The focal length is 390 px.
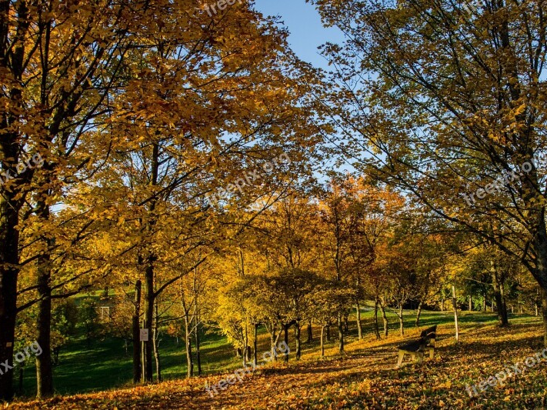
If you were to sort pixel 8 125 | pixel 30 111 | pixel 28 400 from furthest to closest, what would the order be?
pixel 28 400, pixel 8 125, pixel 30 111

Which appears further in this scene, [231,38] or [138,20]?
[231,38]

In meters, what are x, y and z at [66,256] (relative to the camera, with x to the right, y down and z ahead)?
(-3.71, 0.92, 6.84)

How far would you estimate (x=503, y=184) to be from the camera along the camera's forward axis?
800 centimetres

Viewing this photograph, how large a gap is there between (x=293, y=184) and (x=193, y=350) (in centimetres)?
3388

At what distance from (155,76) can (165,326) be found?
34.8 m

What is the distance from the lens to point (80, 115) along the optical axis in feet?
27.5

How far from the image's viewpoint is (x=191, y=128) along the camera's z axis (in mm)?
4481

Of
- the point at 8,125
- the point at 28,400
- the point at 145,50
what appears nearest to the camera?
the point at 8,125

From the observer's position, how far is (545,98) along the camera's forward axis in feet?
21.5

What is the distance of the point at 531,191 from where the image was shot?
7.68 meters

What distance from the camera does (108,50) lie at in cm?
681

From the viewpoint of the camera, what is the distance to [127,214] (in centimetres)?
560

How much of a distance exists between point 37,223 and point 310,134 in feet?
17.8

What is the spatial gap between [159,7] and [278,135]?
15.1ft

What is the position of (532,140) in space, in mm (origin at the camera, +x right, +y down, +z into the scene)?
(5309, -1324, 8025)

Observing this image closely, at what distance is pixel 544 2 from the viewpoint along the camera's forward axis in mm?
7681

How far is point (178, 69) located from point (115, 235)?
3.08m

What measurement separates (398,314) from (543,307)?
18239mm

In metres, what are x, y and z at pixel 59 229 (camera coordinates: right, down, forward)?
(-3.04, 0.35, 5.42)

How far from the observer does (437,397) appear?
5.97m

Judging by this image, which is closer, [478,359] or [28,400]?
[28,400]

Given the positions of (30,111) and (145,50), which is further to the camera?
(145,50)
